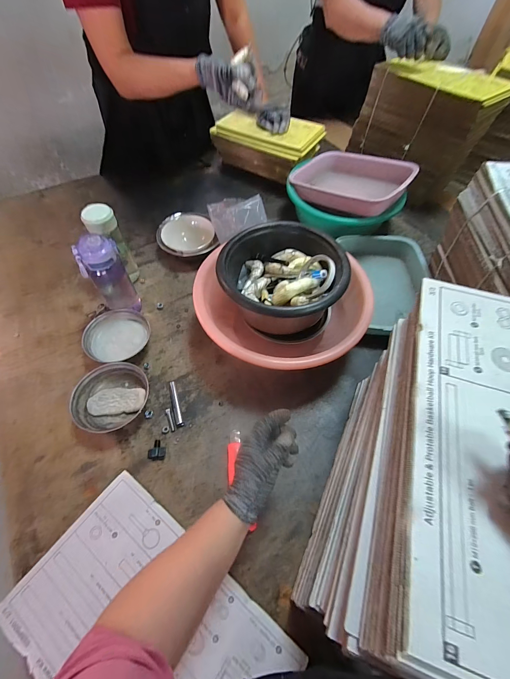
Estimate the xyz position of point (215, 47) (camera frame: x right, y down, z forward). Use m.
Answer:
(-0.128, -0.951, 0.920)

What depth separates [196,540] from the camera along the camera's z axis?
0.321 meters

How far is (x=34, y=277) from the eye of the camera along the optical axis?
2.608 feet

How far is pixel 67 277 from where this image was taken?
804 millimetres

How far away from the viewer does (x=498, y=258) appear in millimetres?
509

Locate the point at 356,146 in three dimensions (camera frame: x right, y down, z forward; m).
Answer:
(0.368, -0.698, 1.021)

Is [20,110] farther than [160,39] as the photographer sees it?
Yes

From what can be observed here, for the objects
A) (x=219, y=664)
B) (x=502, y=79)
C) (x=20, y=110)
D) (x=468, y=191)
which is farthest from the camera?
(x=20, y=110)

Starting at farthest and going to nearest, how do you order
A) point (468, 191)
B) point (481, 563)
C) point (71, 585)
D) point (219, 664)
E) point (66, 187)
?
point (66, 187) > point (468, 191) > point (71, 585) > point (219, 664) > point (481, 563)

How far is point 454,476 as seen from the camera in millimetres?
266

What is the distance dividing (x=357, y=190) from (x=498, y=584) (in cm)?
100.5

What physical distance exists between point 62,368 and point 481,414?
77.4cm

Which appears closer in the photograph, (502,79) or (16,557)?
(16,557)

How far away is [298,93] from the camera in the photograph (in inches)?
58.87

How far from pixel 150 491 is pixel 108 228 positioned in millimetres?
568

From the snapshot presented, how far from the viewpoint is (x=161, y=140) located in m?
1.002

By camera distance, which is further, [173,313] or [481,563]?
[173,313]

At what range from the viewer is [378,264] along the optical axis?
2.686 feet

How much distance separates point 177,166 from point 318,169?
548 millimetres

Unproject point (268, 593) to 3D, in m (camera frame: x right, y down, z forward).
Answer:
(0.021, 0.399, 0.444)

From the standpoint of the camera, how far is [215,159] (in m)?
1.164

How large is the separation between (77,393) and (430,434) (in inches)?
23.96

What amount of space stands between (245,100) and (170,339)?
54.0cm
